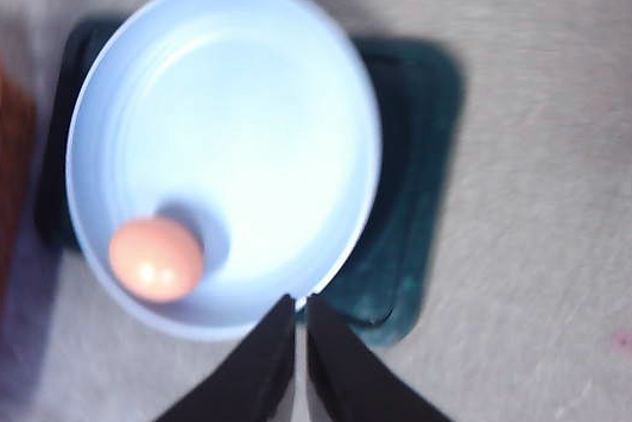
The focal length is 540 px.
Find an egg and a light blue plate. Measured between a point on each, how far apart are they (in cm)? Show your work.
Egg: at (155, 253), depth ~ 29.0 cm
Light blue plate: at (226, 115), depth ~ 32.1 cm
Difference across the image ~ 8.5 cm
Depth difference = 32.1 - 29.0 = 3.1 cm
Total distance = sqrt(difference across the image**2 + depth difference**2) = sqrt(8.5**2 + 3.1**2) = 9.0 cm
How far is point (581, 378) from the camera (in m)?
0.25
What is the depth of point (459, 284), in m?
0.27
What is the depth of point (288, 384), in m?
0.09
